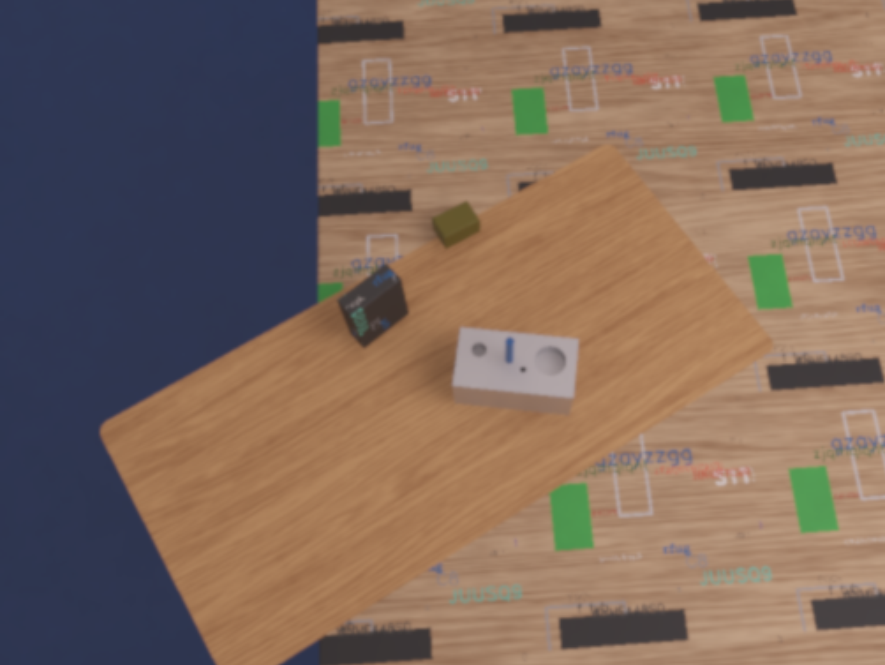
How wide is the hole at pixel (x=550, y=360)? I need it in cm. 2.9
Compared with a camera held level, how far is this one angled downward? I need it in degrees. 66
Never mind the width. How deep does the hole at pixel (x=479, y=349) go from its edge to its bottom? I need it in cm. 1.1
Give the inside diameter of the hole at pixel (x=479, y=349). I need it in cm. 1.4
